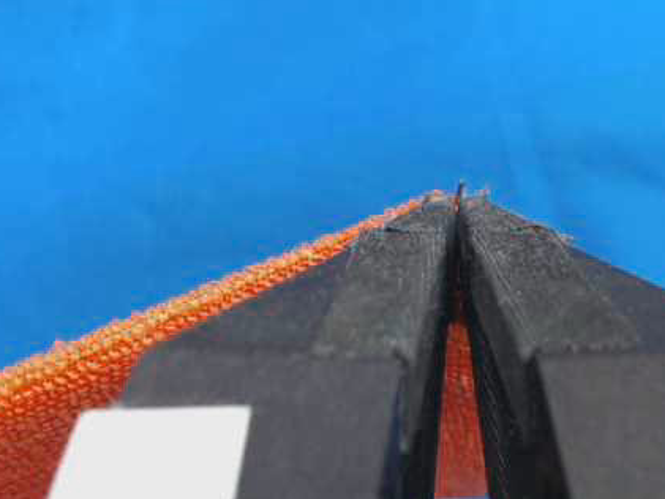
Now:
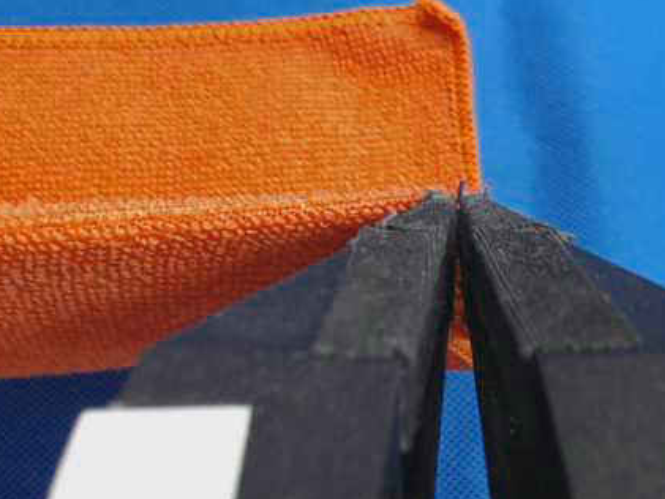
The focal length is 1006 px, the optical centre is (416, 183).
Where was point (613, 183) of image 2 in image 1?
out of view
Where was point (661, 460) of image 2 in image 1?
on the gripper
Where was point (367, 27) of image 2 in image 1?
out of view
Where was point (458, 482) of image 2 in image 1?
out of view
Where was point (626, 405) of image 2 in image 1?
on the gripper
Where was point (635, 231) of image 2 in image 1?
out of view
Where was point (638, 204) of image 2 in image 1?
out of view
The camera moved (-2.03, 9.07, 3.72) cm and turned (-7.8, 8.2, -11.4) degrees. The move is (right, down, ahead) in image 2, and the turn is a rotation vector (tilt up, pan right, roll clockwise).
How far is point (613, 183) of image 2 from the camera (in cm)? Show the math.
In image 1: out of view, so can't triangulate
Estimated depth ~ 25.5 cm
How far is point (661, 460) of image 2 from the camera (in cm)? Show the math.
In image 1: it moves with the camera, so can't triangulate
Estimated depth ~ 6.7 cm
